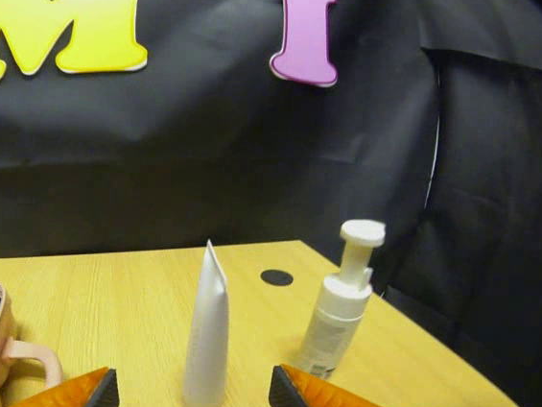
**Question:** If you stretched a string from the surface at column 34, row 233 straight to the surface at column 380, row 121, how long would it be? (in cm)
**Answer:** 73.7 centimeters.

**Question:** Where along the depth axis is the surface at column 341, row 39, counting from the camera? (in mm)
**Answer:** 563 millimeters.

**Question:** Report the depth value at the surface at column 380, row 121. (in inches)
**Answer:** 25.7 inches.

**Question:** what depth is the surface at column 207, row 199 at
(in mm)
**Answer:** 521 millimeters.

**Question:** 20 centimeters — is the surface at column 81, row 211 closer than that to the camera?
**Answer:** No.

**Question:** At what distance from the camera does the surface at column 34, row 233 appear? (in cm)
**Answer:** 38.7 centimeters.

